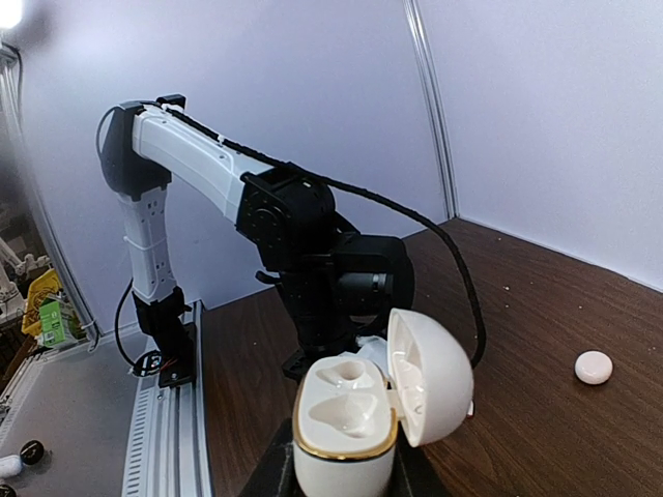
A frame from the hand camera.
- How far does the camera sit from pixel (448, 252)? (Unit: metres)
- 0.749 m
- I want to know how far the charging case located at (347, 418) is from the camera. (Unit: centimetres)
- 7.4 cm
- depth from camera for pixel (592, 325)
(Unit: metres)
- 0.406 m
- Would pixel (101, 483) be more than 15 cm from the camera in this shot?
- yep
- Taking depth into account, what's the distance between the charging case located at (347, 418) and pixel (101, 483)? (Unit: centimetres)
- 48.6 cm
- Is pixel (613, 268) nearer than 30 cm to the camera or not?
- nope
